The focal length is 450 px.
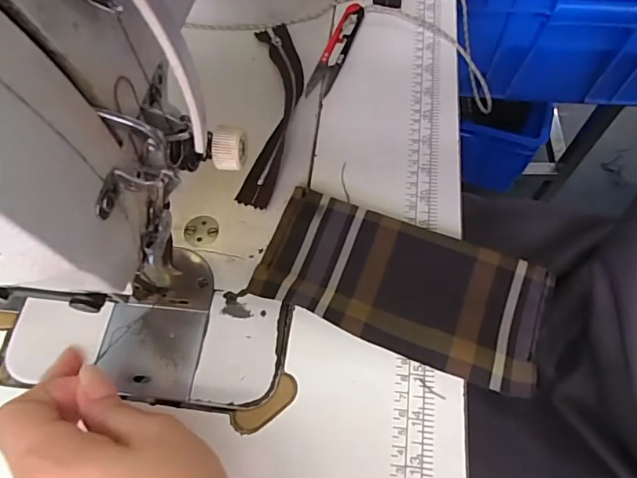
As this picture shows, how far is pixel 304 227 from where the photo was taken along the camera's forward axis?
32.4 centimetres

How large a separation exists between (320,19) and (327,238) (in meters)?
0.228

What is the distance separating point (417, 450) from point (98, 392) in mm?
176

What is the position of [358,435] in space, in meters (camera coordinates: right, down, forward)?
(0.024, 0.115, 0.267)

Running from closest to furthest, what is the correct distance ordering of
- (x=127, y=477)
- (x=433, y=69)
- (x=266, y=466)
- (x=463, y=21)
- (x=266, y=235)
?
(x=127, y=477) < (x=266, y=466) < (x=266, y=235) < (x=433, y=69) < (x=463, y=21)

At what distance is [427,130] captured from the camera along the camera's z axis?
360 mm

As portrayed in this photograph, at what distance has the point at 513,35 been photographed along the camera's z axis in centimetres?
59.2

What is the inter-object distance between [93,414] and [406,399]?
0.171 m

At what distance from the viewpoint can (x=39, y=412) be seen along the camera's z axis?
208 mm

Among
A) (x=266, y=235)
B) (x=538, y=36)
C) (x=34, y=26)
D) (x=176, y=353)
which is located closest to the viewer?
(x=34, y=26)

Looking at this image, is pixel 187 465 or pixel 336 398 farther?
pixel 336 398

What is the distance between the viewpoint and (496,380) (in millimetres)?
269

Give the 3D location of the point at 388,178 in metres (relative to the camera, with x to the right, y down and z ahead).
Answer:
(0.052, -0.045, 0.340)

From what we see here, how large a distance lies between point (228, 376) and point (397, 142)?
0.213 meters

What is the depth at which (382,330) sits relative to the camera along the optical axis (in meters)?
0.288

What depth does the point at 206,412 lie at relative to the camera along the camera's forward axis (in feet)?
0.902

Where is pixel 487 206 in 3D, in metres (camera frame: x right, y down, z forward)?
(0.197, -0.038, 0.530)

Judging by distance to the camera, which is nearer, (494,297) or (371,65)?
(494,297)

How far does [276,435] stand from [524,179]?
97.0 cm

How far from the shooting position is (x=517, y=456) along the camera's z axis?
349mm

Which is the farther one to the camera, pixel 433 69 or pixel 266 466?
pixel 433 69

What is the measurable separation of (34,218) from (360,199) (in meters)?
0.232

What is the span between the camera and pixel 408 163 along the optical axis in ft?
1.135
